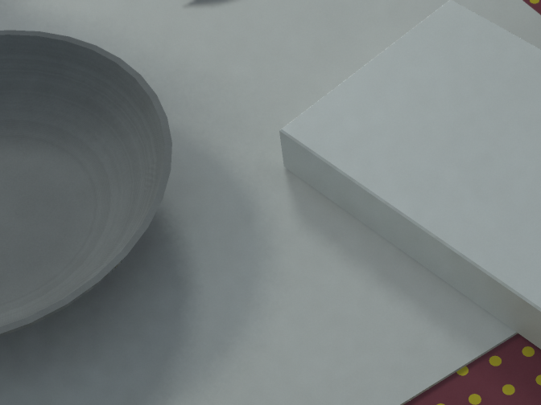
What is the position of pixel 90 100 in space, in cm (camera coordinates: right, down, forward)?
(-7.9, -4.5, 53.6)

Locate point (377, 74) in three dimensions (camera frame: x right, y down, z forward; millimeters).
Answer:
(45, -55, 521)

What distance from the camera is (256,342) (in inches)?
18.40

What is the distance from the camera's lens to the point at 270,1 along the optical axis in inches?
23.40

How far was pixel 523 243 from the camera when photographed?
0.456m

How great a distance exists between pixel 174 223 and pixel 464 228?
0.123m

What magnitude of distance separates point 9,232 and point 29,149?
0.153 ft

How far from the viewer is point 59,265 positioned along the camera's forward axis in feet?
1.626

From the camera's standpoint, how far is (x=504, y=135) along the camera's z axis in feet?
1.612

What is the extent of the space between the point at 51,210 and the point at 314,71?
13.7 centimetres

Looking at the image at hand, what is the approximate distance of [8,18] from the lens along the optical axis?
1.982 feet

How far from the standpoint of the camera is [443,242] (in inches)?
18.11

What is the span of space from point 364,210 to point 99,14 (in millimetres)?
188

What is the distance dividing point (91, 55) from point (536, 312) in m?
0.223

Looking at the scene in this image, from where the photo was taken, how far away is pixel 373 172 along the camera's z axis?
1.592 ft

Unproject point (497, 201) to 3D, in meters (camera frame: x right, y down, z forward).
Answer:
(0.088, 0.000, 0.470)

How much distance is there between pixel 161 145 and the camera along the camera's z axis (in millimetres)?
495

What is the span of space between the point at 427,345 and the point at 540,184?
0.078 meters
